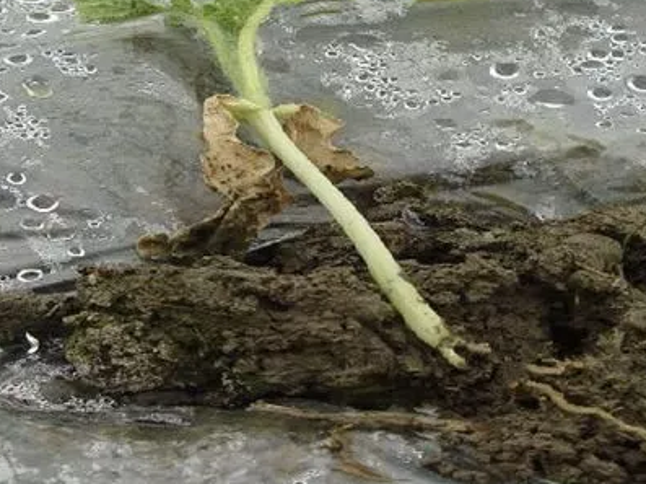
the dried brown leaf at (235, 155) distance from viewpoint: 17.1 in
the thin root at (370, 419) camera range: 15.6 in
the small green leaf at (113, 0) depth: 17.6 in
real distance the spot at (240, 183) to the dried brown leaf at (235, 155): 0.2 in
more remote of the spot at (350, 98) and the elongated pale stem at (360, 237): the spot at (350, 98)
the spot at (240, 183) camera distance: 17.0 in
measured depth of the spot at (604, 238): 17.2 in
